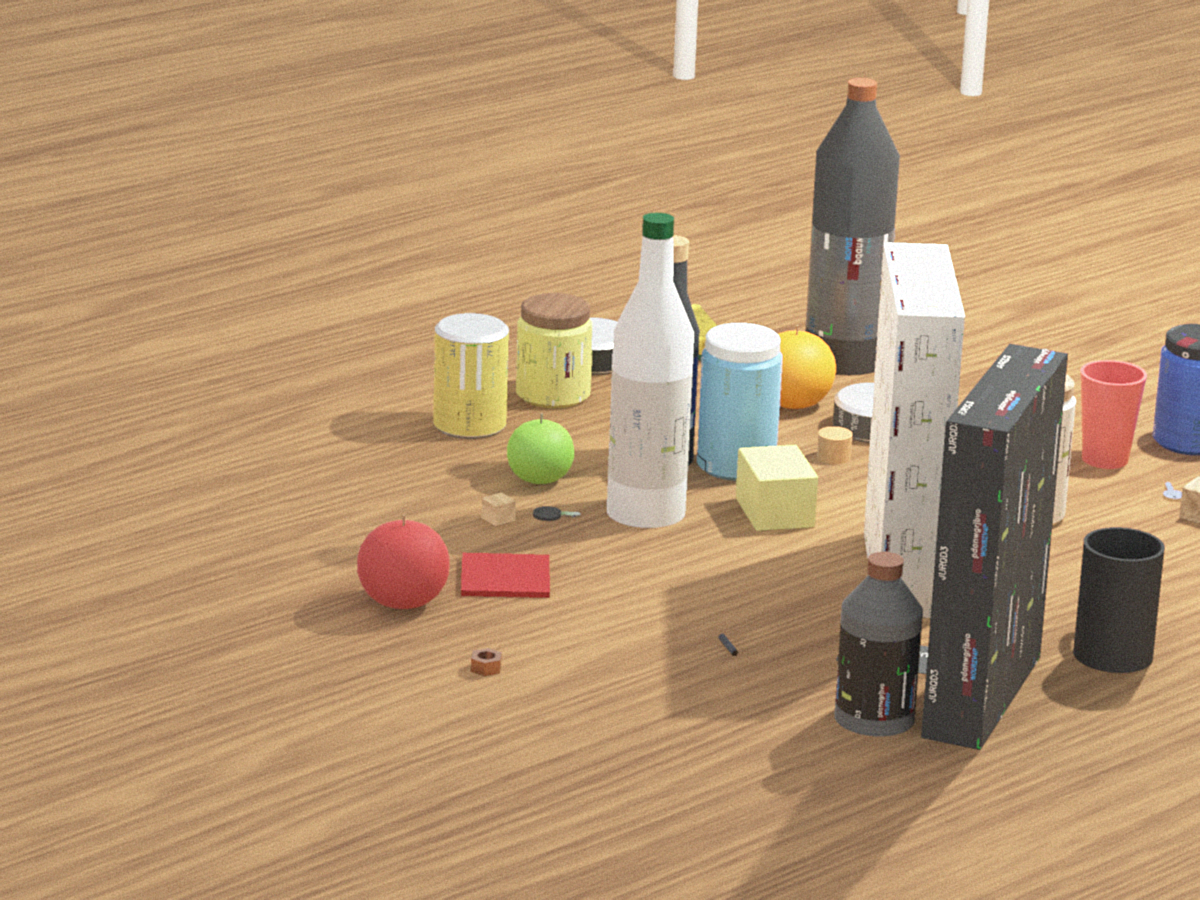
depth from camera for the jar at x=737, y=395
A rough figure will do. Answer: Around 352 centimetres.
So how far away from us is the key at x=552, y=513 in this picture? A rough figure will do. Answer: It's about 346 centimetres away.
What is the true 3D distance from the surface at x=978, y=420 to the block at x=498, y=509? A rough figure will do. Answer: I'd say 63 centimetres.
